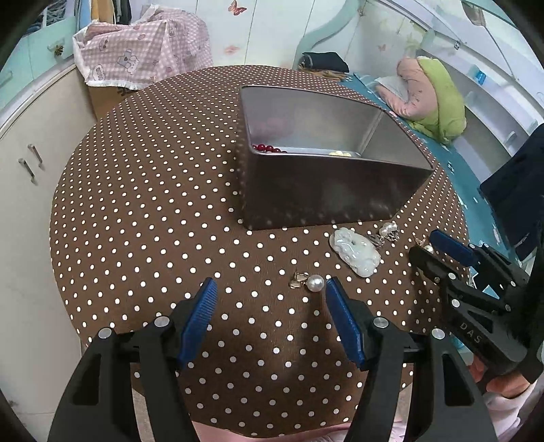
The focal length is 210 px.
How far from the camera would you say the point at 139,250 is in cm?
12.8

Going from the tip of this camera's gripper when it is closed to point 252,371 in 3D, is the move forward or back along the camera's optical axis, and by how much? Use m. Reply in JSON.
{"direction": "back", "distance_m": 0.028}

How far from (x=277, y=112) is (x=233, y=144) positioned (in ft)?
0.191

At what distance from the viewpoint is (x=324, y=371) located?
0.107 meters

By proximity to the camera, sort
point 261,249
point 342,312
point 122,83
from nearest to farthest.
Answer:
point 342,312
point 261,249
point 122,83

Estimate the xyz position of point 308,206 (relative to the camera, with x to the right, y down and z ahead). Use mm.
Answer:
(24, -14, 140)

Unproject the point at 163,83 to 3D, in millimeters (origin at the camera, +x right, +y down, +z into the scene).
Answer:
(-204, -267, 281)

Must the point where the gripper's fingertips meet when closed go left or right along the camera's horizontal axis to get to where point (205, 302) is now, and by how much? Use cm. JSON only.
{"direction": "left", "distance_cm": 3.3}

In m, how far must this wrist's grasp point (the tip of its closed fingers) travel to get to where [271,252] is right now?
0.024

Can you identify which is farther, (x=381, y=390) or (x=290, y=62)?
(x=290, y=62)

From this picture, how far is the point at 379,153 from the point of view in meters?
0.188

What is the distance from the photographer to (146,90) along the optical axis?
0.863 ft

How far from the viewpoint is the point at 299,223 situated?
0.156 metres

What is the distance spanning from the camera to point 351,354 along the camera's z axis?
6.9 centimetres

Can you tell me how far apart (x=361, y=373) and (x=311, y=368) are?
3.8 cm

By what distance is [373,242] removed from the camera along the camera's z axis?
163 millimetres

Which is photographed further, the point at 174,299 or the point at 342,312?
the point at 174,299

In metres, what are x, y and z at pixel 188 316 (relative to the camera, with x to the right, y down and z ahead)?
(-0.036, 0.037, 0.079)

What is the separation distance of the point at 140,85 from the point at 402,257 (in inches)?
38.99

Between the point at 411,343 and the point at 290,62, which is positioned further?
the point at 290,62

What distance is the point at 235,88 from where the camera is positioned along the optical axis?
28.1cm

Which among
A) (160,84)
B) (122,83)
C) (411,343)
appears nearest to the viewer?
(411,343)

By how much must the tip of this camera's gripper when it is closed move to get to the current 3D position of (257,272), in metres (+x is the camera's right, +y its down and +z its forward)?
(-0.010, -0.005, 0.006)

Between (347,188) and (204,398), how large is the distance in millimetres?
158

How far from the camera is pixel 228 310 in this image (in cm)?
12.0

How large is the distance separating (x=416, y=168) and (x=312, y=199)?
0.267 ft

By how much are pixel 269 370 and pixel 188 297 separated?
0.067 meters
